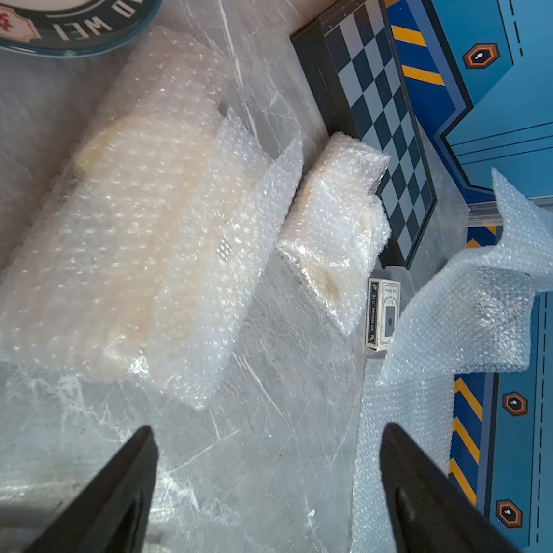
Operator: With x increasing rightward, is the step dx from the plate @ x=51, y=14 to the image centre positive?
Robot: yes
Operator: To drop the plate @ x=51, y=14 out of the shot soonest, which way should the camera pan, right or left?
Robot: right
